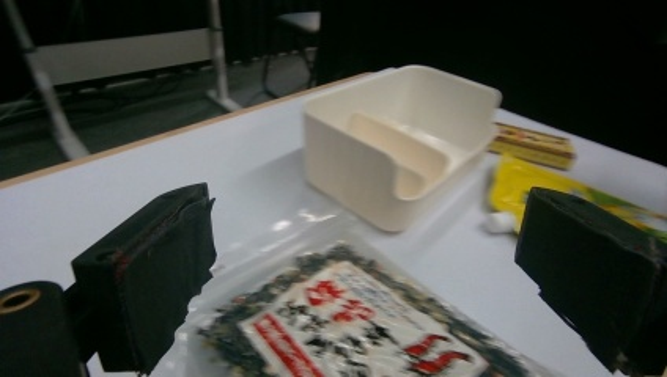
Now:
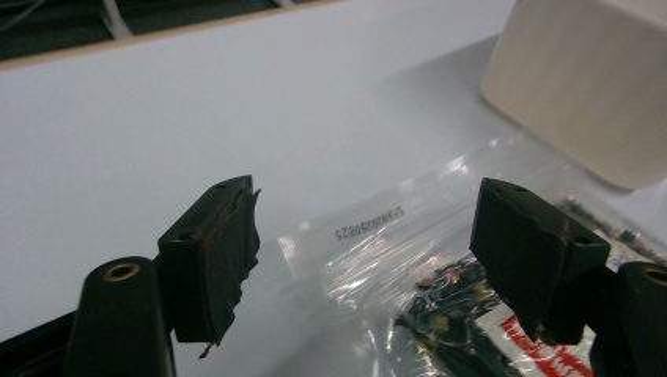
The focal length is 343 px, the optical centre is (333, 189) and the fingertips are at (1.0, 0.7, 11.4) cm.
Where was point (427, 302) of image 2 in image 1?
[218, 318]
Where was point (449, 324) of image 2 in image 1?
[228, 327]
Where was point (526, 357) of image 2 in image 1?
[262, 339]
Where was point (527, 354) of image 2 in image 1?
[264, 337]
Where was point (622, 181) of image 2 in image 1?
[387, 227]
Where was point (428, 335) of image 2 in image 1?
[213, 336]
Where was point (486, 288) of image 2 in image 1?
[253, 304]
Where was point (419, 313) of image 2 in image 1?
[212, 325]
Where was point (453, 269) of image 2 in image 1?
[239, 296]
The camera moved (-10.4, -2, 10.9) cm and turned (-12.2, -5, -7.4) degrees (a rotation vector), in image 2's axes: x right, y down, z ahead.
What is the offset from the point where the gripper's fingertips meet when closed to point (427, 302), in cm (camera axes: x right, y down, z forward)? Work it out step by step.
In image 1: (218, 318)
Lens distortion: small
Corrected for the turn = (218, 318) rotated by (12.2, 5, 7.4) degrees = (245, 225)
Disparity in x = 245 − 427 = -182 px
Pixels from centre = 245 − 333 = -88 px
Depth = (focal length × move right − pixels from centre × move ahead) ÷ disparity = (343 × (-10.4) − (-88) × 10.9) ÷ (-182) = (-3567.2 − (-959.2)) ÷ (-182) = -2608 ÷ (-182) = 14.3 cm
Right of the camera = (x − centre x) × depth ÷ focal length = (427 − 333) × 14.3 ÷ 343 = 3.9 cm
Down from the camera = (y − centre y) × depth ÷ focal length = (302 − 189) × 14.3 ÷ 343 = 4.7 cm
Offset = (right, down, depth) − fingertips = (3.9, 4.7, 14.3) − (1.0, 0.7, 11.4) = (2.9, 4.0, 2.9) cm
Between the fingers? no
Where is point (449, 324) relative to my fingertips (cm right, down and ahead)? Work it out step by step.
In image 1: (228, 327)
Lens distortion: small
Corrected for the turn = (228, 327) rotated by (12.2, 5, 7.4) degrees = (254, 234)
Disparity in x = 254 − 449 = -195 px
Pixels from centre = 254 − 333 = -79 px
Depth = (focal length × move right − pixels from centre × move ahead) ÷ disparity = (343 × (-10.4) − (-79) × 10.9) ÷ (-195) = (-3567.2 − (-861.1)) ÷ (-195) = -2706.1 ÷ (-195) = 13.9 cm
Right of the camera = (x − centre x) × depth ÷ focal length = (449 − 333) × 13.9 ÷ 343 = 4.7 cm
Down from the camera = (y − centre y) × depth ÷ focal length = (324 − 189) × 13.9 ÷ 343 = 5.5 cm
Offset = (right, down, depth) − fingertips = (4.7, 5.5, 13.9) − (1.0, 0.7, 11.4) = (3.7, 4.8, 2.5) cm
Between the fingers? no
